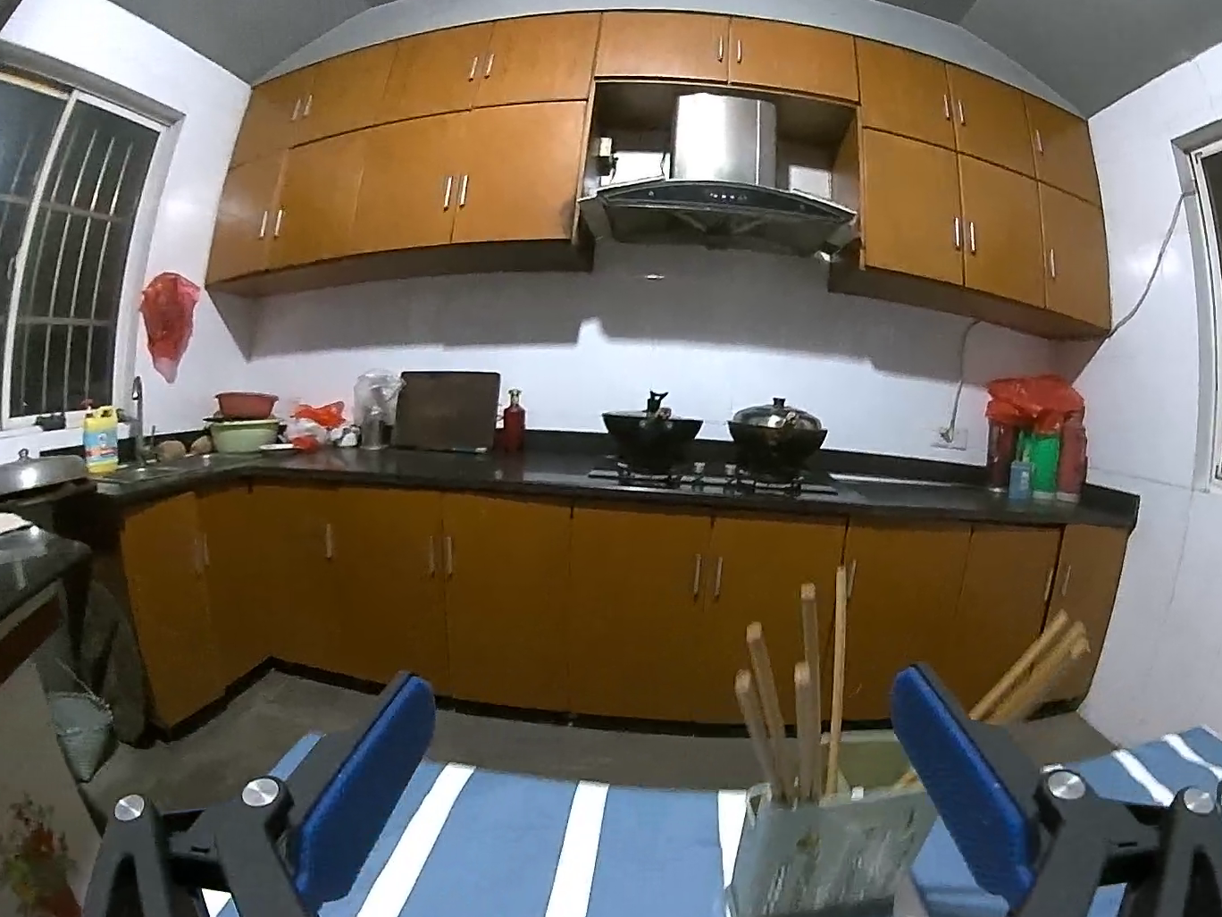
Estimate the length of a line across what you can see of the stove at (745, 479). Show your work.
Actual size ≈ 76.7 cm
Edge pixels: (589, 472), (831, 483)
Apparent size = √((831 - 589)² + (483 - 472)²) = 242 px
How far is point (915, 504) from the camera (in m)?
1.485
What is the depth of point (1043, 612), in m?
1.494
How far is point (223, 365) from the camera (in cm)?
174.7
